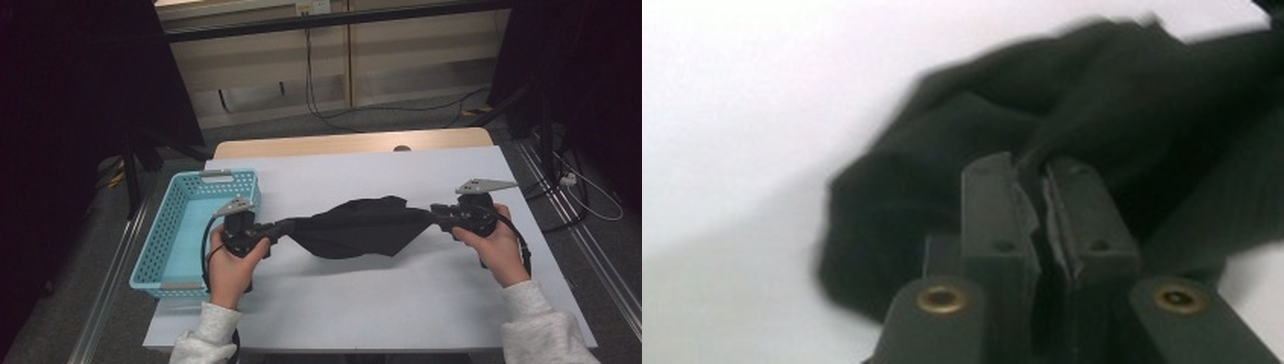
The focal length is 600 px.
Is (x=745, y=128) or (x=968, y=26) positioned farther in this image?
(x=968, y=26)

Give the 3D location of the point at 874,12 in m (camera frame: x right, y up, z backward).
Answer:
(-0.050, 0.096, -0.338)

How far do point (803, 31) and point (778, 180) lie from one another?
101mm

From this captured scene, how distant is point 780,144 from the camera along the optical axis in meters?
0.25

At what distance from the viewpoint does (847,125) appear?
10.76 inches

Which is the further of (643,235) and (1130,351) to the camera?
(643,235)

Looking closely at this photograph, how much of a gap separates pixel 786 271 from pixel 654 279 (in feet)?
0.14

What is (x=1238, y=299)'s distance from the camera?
28.8 centimetres

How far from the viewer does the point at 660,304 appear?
19.4 cm

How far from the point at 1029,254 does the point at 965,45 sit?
0.28 m

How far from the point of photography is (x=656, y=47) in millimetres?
264

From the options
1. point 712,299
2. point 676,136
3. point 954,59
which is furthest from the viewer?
point 954,59

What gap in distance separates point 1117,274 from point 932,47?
0.28 m

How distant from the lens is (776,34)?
0.976ft

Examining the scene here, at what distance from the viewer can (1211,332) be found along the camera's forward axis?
6.5cm

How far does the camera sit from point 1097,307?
7.7 cm

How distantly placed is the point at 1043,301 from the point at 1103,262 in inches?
0.62

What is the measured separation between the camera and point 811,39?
0.996ft

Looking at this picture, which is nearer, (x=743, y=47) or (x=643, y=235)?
(x=643, y=235)

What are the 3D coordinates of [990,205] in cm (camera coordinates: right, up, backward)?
(0.4, -0.4, -9.4)

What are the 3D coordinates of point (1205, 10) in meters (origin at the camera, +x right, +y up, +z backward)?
(0.206, 0.147, -0.502)

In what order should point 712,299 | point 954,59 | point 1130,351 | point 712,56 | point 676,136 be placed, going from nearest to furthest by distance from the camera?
point 1130,351 → point 712,299 → point 676,136 → point 712,56 → point 954,59
